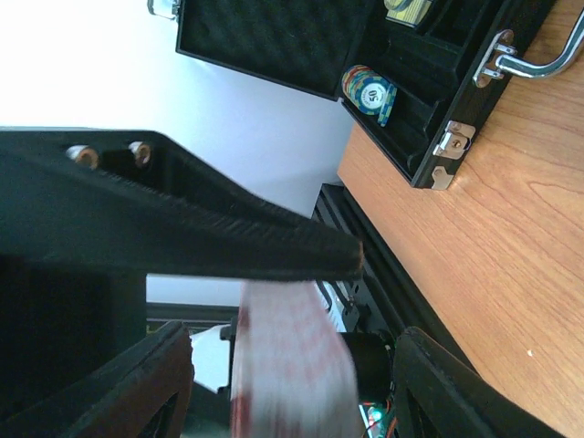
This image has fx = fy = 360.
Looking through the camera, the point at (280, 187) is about 56.2 cm away.
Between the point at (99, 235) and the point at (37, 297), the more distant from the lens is the point at (37, 297).
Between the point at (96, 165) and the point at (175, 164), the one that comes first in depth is the point at (96, 165).
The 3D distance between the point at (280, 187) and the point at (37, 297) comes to 48.3 cm.
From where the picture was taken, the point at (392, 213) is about 36.4 cm away.
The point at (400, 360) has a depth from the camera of 9.2 cm.
